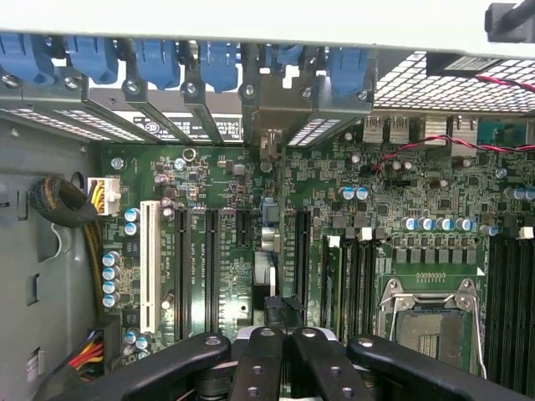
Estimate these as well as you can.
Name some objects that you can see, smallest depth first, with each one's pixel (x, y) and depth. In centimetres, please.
blue plastic clip: [26, 57]; 9.9 cm
blue plastic clip: [157, 60]; 10.0 cm
blue plastic clip: [96, 58]; 10.0 cm
blue plastic clip: [347, 67]; 10.4 cm
blue plastic clip: [218, 69]; 10.4 cm
blue plastic clip: [287, 55]; 10.8 cm
white power connector: [111, 196]; 20.4 cm
white expansion slot: [150, 283]; 21.5 cm
blue silver capacitor: [109, 286]; 21.6 cm
blue silver capacitor: [110, 300]; 21.7 cm
blue silver capacitor: [111, 258]; 21.7 cm
black memory slot: [182, 219]; 22.3 cm
black memory slot: [212, 220]; 22.6 cm
black expansion slot: [242, 216]; 22.6 cm
blue silver capacitor: [407, 223]; 22.6 cm
blue silver capacitor: [424, 223]; 22.6 cm
black memory slot: [303, 225]; 22.7 cm
blue silver capacitor: [361, 193]; 22.9 cm
green motherboard: [400, 255]; 23.1 cm
black expansion slot: [509, 355]; 24.1 cm

